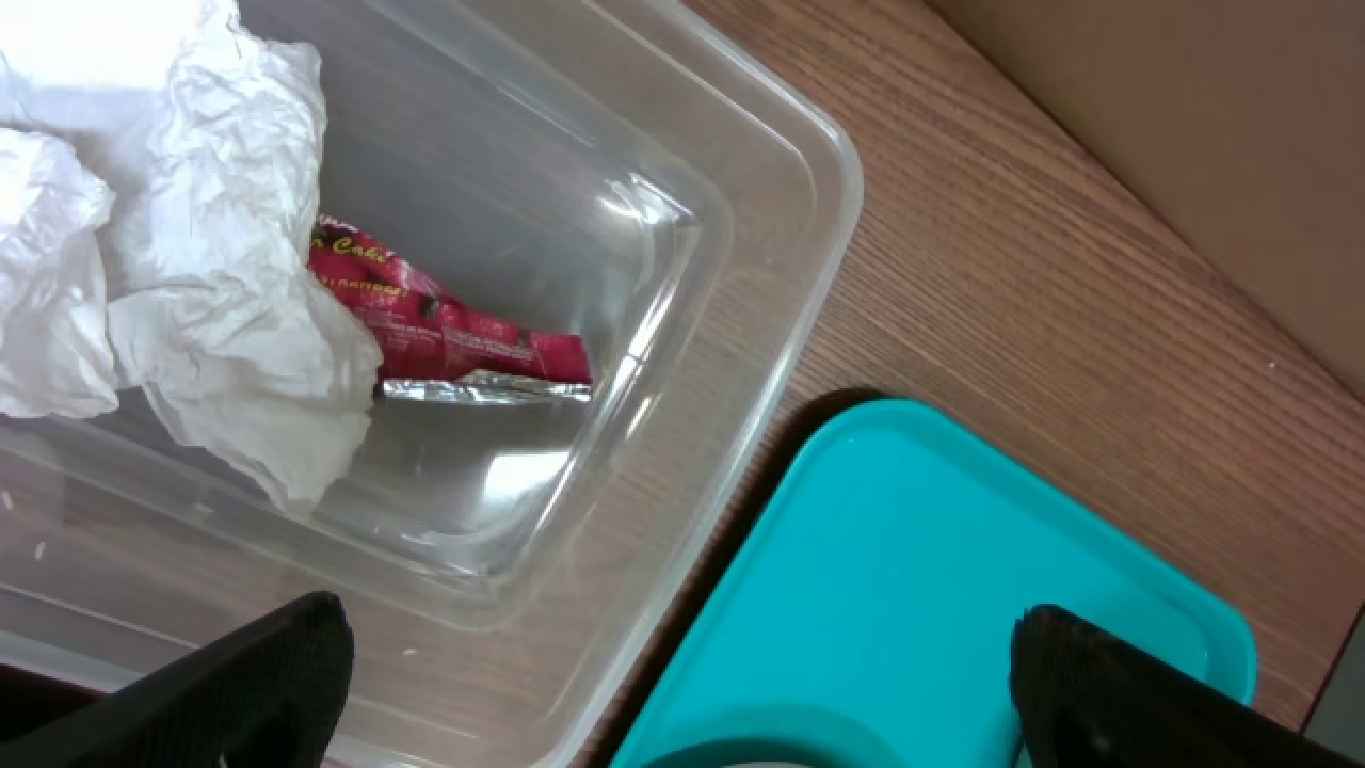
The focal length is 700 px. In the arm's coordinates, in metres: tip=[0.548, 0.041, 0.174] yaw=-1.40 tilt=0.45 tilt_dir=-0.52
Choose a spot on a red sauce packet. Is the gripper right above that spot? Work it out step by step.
Red sauce packet: at (461, 359)
Spot straight below the gripper: (547, 425)
Gap right in the image: about -0.030 m
Gap up in the image: about 0.027 m
Image right, in the arm's axes = (cos(yaw), sin(yaw)) = (cos(-1.40), sin(-1.40)) = (0.170, -0.985)
Image up, in the arm's axes = (-sin(yaw), cos(yaw)) = (0.985, 0.170)
Move = gap right * image right + gap up * image up = -0.030 * (0.170, -0.985) + 0.027 * (0.985, 0.170) = (0.021, 0.034) m
Goal = tip + move = (0.548, 0.041) + (0.021, 0.034) = (0.569, 0.075) m
Length of the move = sqrt(0.021^2 + 0.034^2) = 0.040 m
Lined up (within 0.02 m)? 0.040 >= 0.02, so no
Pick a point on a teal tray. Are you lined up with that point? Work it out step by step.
Teal tray: at (837, 670)
Spot straight below the gripper: (547, 425)
Gap right in the image: about 0.126 m
Gap up in the image: about -0.118 m
Image right, in the arm's axes = (cos(yaw), sin(yaw)) = (cos(-1.40), sin(-1.40)) = (0.170, -0.985)
Image up, in the arm's axes = (-sin(yaw), cos(yaw)) = (0.985, 0.170)
Move = gap right * image right + gap up * image up = 0.126 * (0.170, -0.985) + (-0.118) * (0.985, 0.170) = (-0.095, -0.144) m
Goal = tip + move = (0.548, 0.041) + (-0.095, -0.144) = (0.453, -0.103) m
Length of the move = sqrt((-0.095)^2 + (-0.144)^2) = 0.173 m
Lined up (within 0.02 m)? 0.173 >= 0.02, so no
